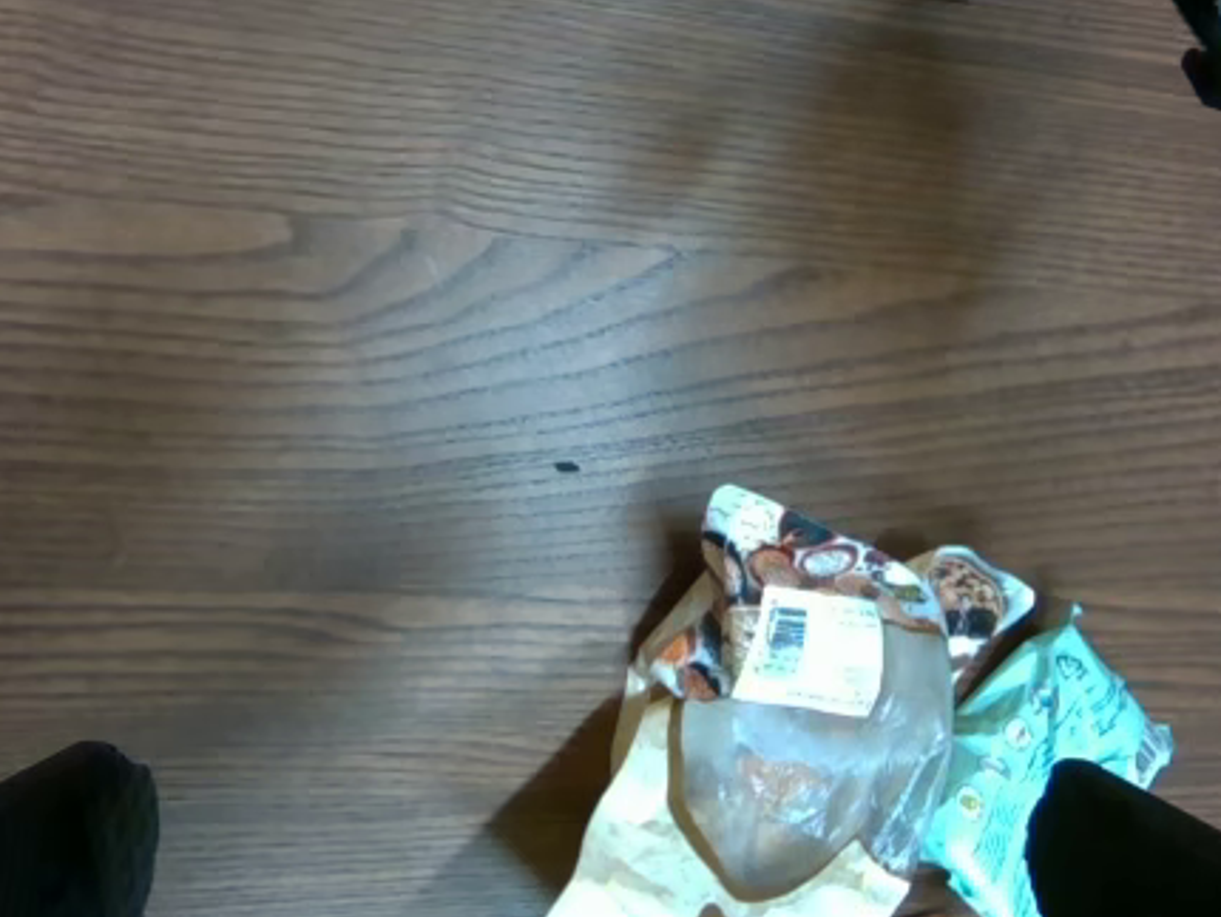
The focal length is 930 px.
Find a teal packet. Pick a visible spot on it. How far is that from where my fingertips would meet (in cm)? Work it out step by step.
Where the fingertips would meet: pixel (576, 801), depth: about 9.5 cm
Teal packet: pixel (1052, 711), depth: about 34.8 cm
Ahead = object depth - fingertip depth = 34.8 - 9.5 = 25.3 cm
Right of the fingertips: about 17.8 cm
Down from the fingertips: about 5.6 cm
Total distance = sqrt(ahead^2 + right^2 + down^2) = sqrt(25.3^2 + 17.8^2 + 5.6^2) = 31.4 cm
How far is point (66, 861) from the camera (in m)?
0.08
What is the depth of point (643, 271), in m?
0.33
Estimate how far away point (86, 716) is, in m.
0.29
